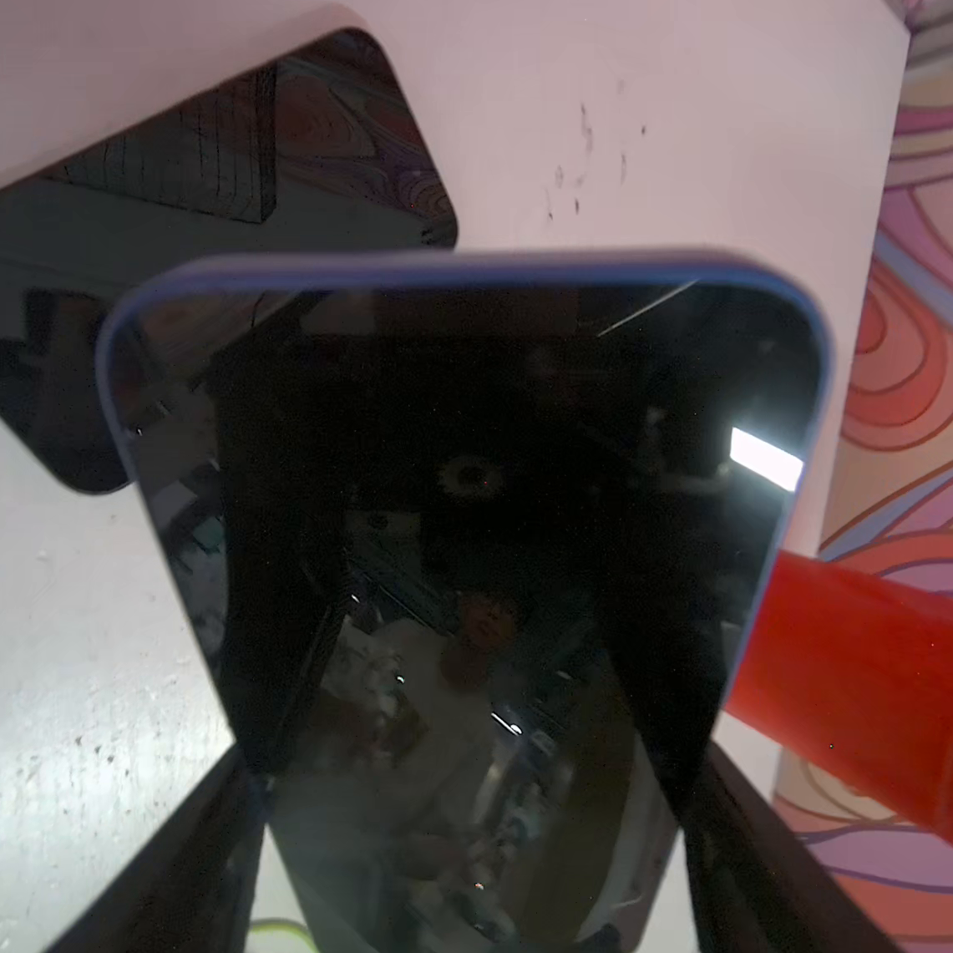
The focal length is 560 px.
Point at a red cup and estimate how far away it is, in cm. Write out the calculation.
Pixel: (914, 689)
Edge pixels: (871, 796), (941, 595)
Apparent size = sqrt((941 - 871)^2 + (796 - 595)^2) = 213 px
True size: about 10.0 cm
Depth = focal length * true size / apparent size = 560 * 10.0 / 213 = 26.3 cm
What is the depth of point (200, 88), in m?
0.16
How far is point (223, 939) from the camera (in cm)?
8.2
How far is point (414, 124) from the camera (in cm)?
19.4
